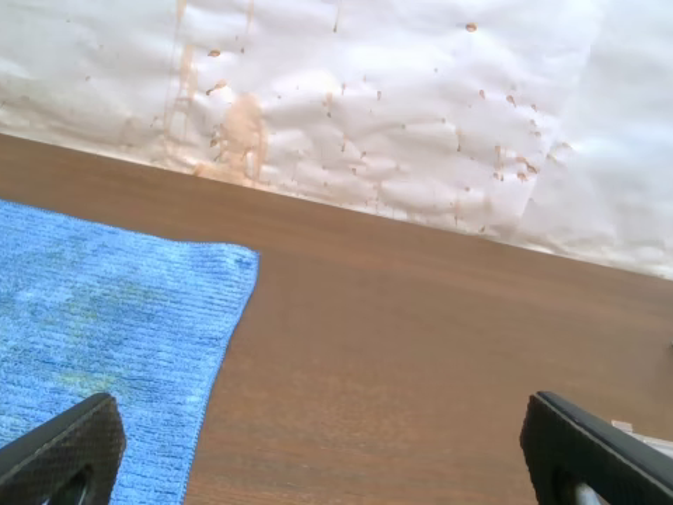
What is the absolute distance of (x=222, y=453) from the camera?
26.9cm

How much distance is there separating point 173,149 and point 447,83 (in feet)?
1.191

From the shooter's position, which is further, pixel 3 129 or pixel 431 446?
pixel 3 129

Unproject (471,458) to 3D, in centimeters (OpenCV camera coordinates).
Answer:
(9.2, 14.0, 31.3)

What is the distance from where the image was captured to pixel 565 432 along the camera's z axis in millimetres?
79

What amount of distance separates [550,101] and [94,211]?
0.548 m

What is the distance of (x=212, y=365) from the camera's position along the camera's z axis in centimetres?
32.4

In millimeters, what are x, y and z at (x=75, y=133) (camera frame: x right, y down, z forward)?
(-353, -160, 591)

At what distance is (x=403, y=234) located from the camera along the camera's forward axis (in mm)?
597

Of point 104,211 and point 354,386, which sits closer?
point 354,386

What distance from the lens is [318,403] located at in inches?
12.66

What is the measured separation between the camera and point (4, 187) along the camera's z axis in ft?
1.546

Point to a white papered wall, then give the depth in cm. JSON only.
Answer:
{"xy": [433, 98], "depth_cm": 56.7}

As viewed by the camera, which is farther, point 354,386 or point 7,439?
point 354,386

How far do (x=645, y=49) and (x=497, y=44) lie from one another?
0.172 m

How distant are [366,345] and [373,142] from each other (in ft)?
0.988

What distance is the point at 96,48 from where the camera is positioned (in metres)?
0.544

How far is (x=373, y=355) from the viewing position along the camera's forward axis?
0.380m
